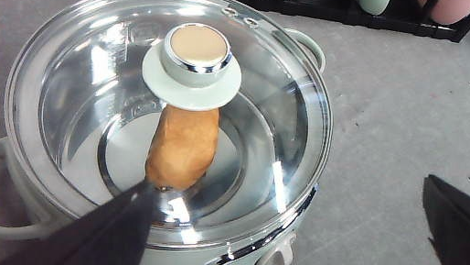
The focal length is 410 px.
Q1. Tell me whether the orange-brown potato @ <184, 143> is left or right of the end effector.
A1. Left!

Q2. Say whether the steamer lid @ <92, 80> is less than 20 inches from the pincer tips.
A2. Yes.

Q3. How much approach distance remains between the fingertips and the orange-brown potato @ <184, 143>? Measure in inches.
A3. About 7.8 inches.

